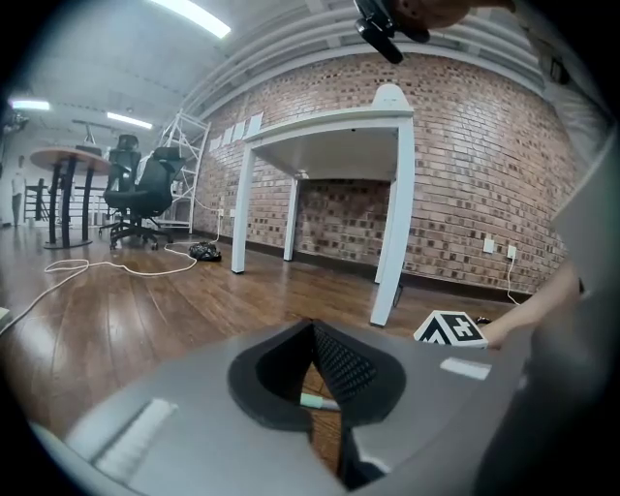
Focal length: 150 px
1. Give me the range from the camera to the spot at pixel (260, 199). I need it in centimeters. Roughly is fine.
139 cm
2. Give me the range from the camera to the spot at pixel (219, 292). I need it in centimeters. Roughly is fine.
53 cm
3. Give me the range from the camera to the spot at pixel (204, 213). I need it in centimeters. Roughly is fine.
186 cm
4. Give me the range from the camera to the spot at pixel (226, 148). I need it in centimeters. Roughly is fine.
162 cm
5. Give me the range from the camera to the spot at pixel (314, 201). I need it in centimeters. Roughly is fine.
115 cm
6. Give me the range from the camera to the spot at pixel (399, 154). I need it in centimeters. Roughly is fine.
38 cm
